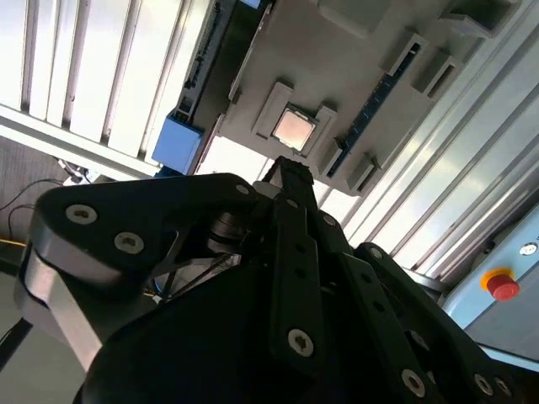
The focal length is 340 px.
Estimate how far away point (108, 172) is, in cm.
36.8
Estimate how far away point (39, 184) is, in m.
1.366
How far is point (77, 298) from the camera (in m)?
0.067
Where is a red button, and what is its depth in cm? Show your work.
Location: (503, 285)
Edges: (493, 297), (511, 279)
Span in the image = √((511 - 493)² + (297 - 279)²) = 25 px
True span ≈ 2.7 cm
Depth = focal length × true span / span in the image = 340 × 2.7 / 25 = 36.7 cm
